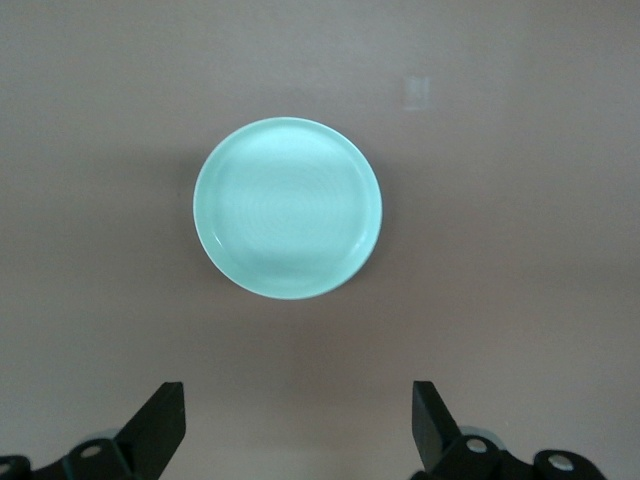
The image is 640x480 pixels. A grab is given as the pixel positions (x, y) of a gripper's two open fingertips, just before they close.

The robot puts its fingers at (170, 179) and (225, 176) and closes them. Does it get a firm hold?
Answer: No

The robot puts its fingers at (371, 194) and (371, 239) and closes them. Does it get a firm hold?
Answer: No

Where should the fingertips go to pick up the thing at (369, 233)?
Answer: [[355, 220], [387, 224]]

